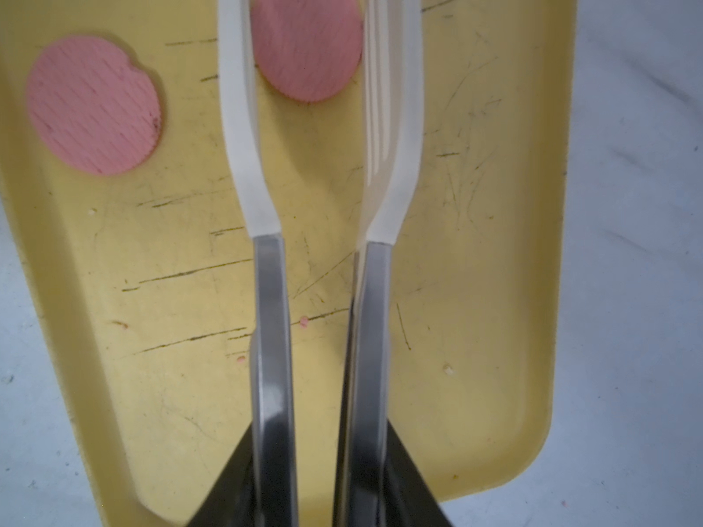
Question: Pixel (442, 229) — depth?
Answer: 14.5 cm

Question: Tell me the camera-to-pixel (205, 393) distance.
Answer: 12.9 cm

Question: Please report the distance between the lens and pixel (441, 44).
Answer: 12.8 cm

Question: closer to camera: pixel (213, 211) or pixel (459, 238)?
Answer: Pixel (213, 211)

